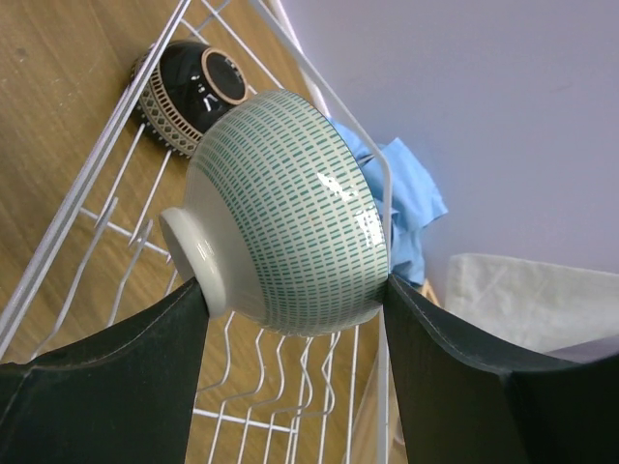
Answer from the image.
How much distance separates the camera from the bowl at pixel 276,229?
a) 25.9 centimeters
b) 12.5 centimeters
b)
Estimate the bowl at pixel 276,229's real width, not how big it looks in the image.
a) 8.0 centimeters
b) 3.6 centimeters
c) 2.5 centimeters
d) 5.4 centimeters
a)
